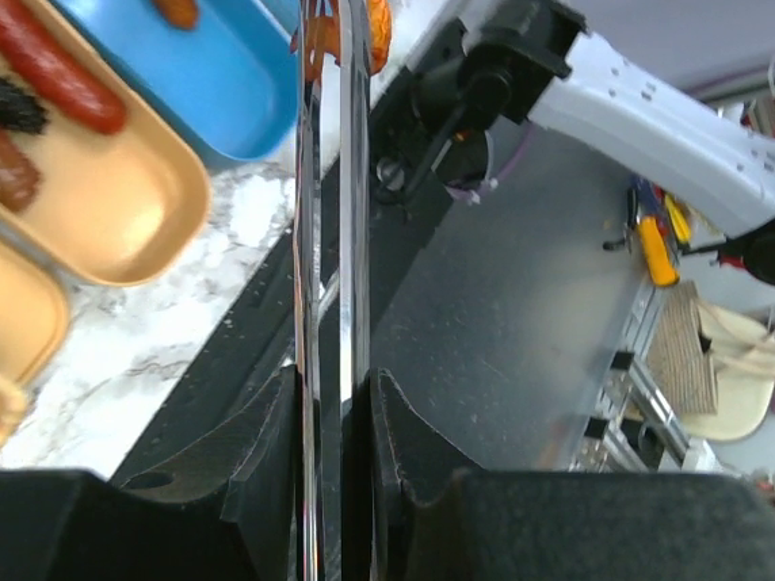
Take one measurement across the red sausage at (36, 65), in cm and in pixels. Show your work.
Physical span ≈ 2.7 cm
Opposite edges: (24, 78), (58, 43)
Apparent span = √((58 − 24)² + (78 − 43)²) = 49 px
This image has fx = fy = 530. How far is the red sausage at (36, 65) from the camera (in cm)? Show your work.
Depth = focal length × physical span ÷ apparent span = 530 × 2.7 ÷ 49 = 29.2 cm
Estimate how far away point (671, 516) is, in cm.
3.2
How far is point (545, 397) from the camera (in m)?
0.654
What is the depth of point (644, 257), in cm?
79.9
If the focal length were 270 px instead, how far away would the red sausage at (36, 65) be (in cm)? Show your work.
Depth = focal length × physical span ÷ apparent span = 270 × 2.7 ÷ 49 = 14.9 cm
